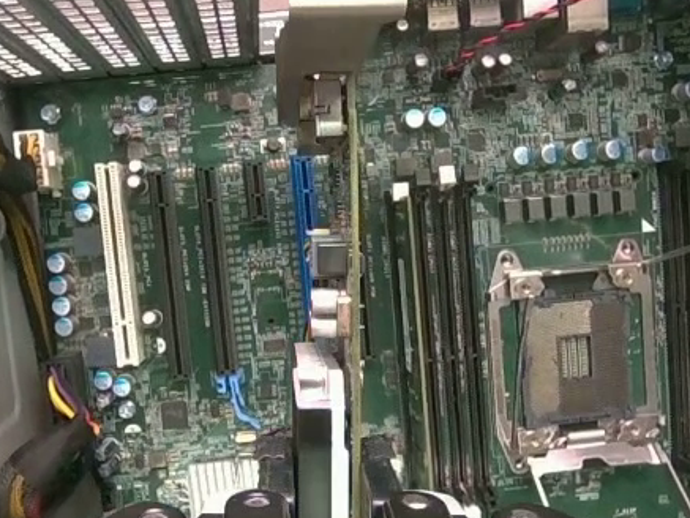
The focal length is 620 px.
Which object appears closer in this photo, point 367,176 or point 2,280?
point 2,280

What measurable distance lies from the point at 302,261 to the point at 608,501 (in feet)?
0.60

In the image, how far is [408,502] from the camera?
0.11m

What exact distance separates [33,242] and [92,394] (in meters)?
0.07

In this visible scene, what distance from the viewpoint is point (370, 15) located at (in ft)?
0.38

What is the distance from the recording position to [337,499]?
135 millimetres

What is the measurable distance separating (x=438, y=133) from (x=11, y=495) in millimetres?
220

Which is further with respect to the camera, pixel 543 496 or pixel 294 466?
pixel 543 496

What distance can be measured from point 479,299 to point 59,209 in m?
0.19

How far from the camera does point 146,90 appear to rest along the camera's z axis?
0.26m

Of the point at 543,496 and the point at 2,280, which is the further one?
the point at 543,496

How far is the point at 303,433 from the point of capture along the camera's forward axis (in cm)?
13.5

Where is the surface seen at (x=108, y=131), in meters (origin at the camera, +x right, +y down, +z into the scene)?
(-0.103, -0.055, 0.262)

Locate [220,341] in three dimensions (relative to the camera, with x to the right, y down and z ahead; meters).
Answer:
(-0.054, 0.036, 0.266)

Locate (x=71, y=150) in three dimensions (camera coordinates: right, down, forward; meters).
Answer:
(-0.119, -0.047, 0.260)

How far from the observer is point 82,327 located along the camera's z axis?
0.26 meters

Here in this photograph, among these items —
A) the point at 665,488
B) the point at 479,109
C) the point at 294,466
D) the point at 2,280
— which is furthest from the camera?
the point at 665,488

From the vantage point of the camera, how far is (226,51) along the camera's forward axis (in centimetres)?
24.7

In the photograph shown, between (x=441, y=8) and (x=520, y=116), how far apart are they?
5.9 cm

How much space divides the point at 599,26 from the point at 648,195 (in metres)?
0.08

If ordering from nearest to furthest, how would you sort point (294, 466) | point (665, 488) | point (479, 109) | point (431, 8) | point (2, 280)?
point (294, 466) < point (2, 280) < point (431, 8) < point (479, 109) < point (665, 488)

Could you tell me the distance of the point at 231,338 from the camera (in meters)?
0.26

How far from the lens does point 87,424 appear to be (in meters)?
0.22
